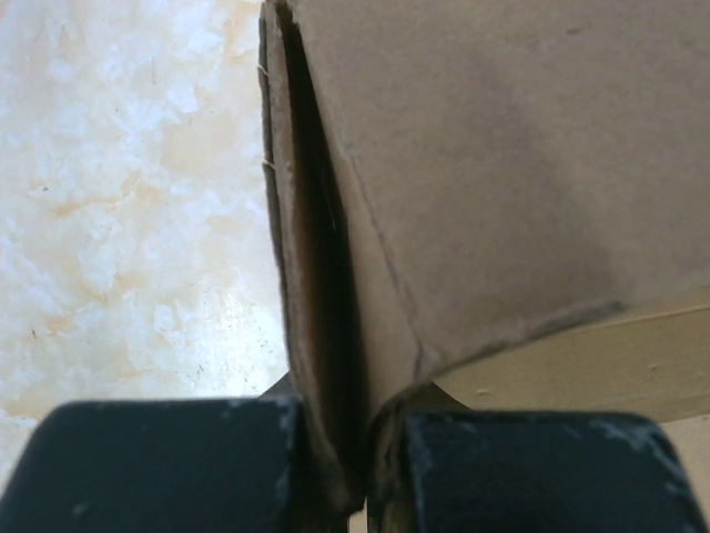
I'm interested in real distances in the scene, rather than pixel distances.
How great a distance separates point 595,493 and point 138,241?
278 mm

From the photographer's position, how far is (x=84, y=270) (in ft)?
0.874

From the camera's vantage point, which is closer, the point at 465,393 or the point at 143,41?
the point at 465,393

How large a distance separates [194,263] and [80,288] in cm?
7.8

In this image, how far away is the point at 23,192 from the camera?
0.883 ft

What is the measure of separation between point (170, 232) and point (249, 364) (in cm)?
9.2

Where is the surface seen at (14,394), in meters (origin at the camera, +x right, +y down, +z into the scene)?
(-0.223, 0.082, 0.276)

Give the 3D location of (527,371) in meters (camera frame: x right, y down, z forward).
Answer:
(0.084, 0.053, 0.218)

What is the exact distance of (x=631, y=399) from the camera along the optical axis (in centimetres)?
21.8

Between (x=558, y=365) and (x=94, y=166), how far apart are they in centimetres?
28.9

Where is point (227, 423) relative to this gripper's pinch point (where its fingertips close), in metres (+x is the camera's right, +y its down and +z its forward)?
(-0.011, -0.007, -0.116)

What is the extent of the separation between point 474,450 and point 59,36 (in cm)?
33.7

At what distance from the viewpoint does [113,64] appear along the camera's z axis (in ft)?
0.847

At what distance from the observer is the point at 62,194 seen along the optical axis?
0.873 feet

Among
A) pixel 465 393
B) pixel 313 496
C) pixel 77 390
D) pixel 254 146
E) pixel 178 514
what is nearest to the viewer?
pixel 178 514

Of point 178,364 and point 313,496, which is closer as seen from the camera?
point 313,496

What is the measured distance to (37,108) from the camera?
0.266 metres

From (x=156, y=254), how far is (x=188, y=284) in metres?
0.027

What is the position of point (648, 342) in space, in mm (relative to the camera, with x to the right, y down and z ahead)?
(142, 37, 211)

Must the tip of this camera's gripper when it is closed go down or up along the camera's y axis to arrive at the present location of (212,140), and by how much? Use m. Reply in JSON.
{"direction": "up", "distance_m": 0.093}

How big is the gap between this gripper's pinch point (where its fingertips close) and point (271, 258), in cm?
11.7

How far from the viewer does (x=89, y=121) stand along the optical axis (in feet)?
0.859

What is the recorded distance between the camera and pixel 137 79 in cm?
25.7

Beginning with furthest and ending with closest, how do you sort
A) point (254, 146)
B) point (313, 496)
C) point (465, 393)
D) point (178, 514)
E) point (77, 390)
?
point (77, 390) > point (254, 146) > point (465, 393) > point (313, 496) > point (178, 514)

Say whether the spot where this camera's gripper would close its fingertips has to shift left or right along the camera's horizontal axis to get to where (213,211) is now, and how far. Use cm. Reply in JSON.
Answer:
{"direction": "left", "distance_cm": 8.7}

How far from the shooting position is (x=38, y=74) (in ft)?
0.868

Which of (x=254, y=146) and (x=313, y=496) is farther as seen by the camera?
(x=254, y=146)
